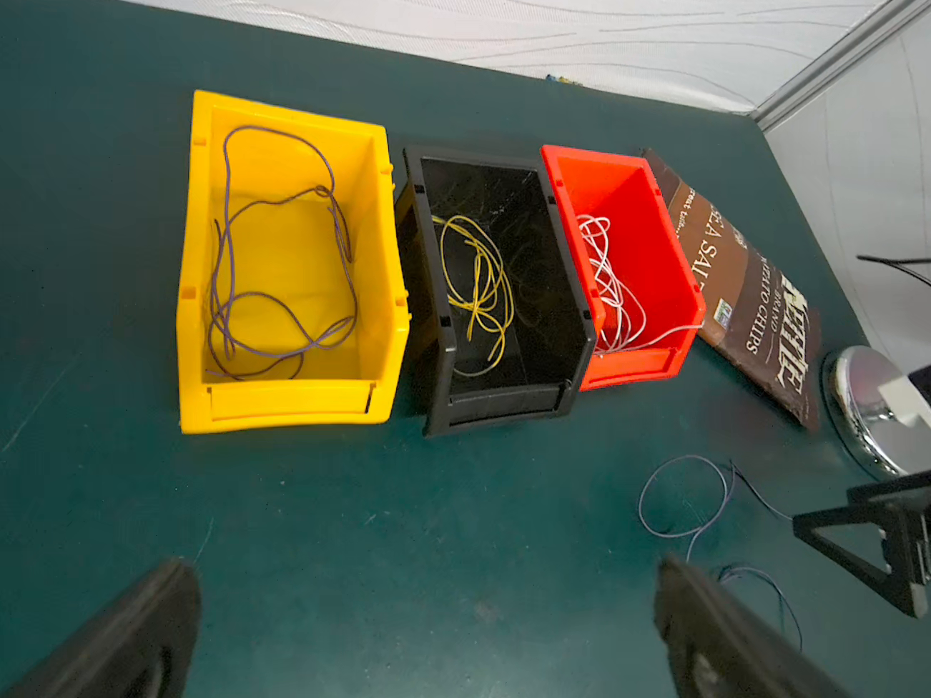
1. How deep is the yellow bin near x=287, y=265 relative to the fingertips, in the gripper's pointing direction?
262 mm
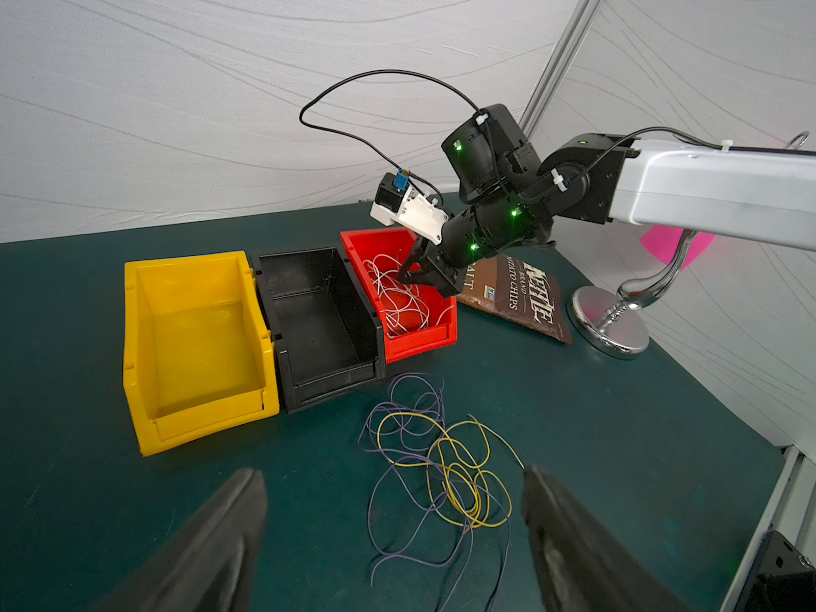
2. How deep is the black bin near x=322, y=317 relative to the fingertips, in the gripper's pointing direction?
350 mm
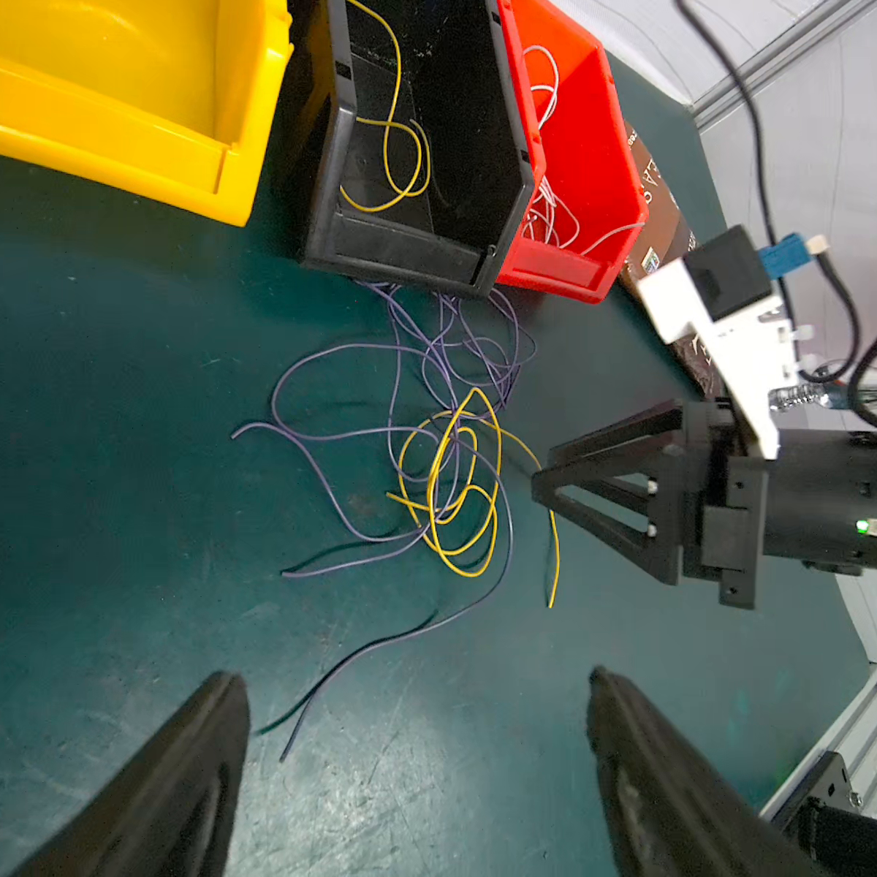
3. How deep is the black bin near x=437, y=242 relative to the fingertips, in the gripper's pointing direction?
213 mm
